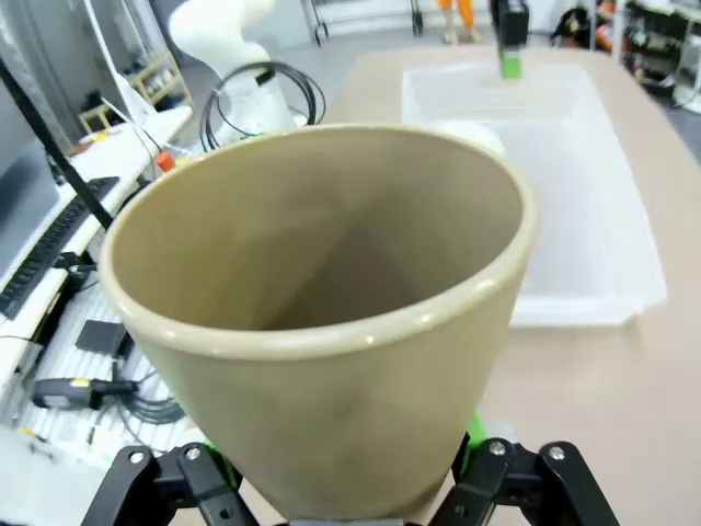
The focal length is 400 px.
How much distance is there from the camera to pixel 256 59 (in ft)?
2.245

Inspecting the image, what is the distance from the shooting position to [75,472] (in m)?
0.343

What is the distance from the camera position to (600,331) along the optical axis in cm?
30.2

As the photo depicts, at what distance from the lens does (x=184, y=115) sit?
1040mm

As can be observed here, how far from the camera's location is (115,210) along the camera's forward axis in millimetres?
830

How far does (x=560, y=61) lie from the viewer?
0.648 m

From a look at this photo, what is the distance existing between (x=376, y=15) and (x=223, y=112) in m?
3.460

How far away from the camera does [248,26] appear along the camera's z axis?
64.9cm

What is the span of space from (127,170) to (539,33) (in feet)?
12.111

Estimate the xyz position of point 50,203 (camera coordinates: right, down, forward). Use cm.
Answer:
(-84.0, -20.6, 87.2)

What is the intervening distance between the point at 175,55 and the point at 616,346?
204.20 inches

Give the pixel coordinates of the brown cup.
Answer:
(329,329)

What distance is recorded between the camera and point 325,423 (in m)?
0.062

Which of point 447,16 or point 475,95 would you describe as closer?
point 475,95

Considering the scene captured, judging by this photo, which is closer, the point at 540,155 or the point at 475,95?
the point at 475,95

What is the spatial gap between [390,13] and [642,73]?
7.946 feet

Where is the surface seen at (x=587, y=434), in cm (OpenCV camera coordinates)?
(18.3, 12.2, 25.3)

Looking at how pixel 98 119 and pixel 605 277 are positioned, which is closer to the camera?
pixel 605 277
